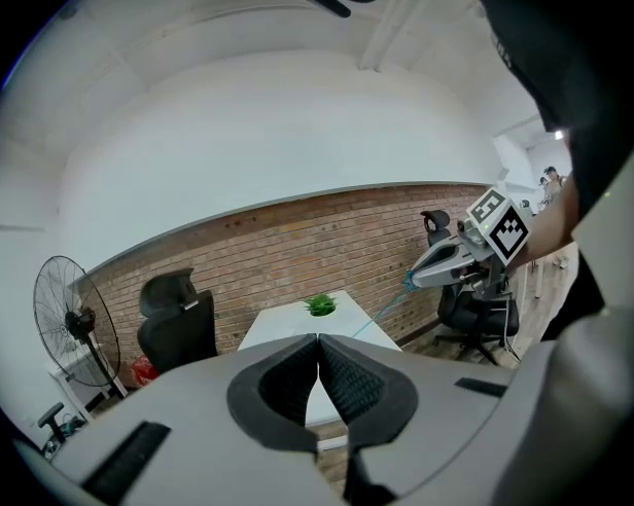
Compared to point [247, 345], how much farther from the lens is point [266, 285] in cm?

Around 41.7 cm

Compared to point [316, 310], how much farther from the lens is point [366, 131] in cm?

Around 39.1 cm

Compared to point [280, 186], how much farther from the lens is point [318, 276] in cm?

Around 19.0 cm

does point [225, 255] exceed 70 cm in distance from the camera

Yes

